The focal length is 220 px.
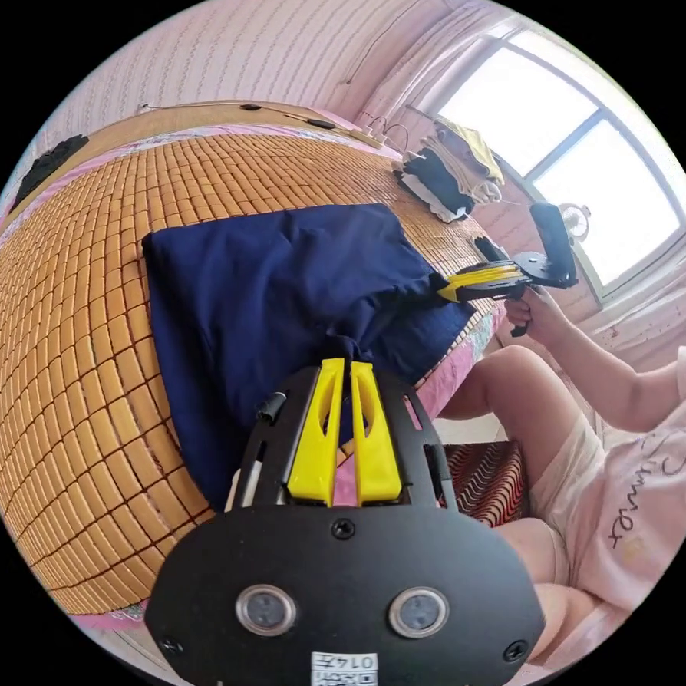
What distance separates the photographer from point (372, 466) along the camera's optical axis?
6.5 cm

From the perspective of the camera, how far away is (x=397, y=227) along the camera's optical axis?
18.11 inches

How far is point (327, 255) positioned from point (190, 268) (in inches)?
8.12

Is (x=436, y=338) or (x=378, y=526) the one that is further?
(x=436, y=338)

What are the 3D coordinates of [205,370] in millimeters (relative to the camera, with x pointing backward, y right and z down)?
(-198, -143, 26)

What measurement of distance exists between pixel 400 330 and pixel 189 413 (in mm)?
306

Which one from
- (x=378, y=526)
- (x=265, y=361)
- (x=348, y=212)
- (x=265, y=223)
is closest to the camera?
(x=378, y=526)

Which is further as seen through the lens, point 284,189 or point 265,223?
point 284,189

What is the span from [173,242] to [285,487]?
332mm

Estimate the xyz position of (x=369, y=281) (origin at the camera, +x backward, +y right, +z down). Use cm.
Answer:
(-35.1, 4.3, -10.2)

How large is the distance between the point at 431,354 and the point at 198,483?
14.37 inches

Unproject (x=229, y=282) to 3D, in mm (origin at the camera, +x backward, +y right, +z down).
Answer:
(-245, -142, -76)

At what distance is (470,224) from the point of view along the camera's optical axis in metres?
0.99

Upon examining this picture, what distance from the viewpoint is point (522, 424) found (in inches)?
15.62

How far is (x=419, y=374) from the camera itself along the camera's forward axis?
322mm

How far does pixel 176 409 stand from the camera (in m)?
0.17

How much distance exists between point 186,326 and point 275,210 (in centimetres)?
30.4

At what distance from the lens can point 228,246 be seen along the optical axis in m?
0.27

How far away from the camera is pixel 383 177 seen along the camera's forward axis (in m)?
0.73

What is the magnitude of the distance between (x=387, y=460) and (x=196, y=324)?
0.23 metres

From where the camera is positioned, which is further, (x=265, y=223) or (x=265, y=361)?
(x=265, y=223)

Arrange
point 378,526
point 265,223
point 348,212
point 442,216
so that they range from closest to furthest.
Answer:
point 378,526 < point 265,223 < point 348,212 < point 442,216

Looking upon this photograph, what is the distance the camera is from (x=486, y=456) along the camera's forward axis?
0.43 meters
